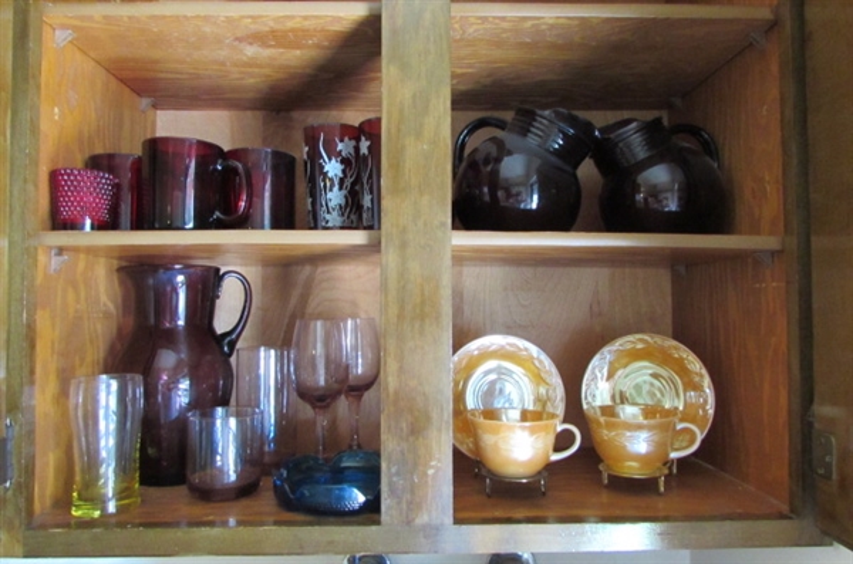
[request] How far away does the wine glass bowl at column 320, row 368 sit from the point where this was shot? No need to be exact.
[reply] About 98 cm from the camera.
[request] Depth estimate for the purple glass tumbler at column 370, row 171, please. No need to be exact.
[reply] Looks like 96 cm.
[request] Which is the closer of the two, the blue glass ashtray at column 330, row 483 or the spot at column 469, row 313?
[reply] The closer one is the blue glass ashtray at column 330, row 483.
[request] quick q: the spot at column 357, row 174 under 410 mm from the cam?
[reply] No.
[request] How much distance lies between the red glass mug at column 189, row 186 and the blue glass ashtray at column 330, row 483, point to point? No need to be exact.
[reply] Approximately 34 cm.
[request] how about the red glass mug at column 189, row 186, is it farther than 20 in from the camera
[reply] Yes.
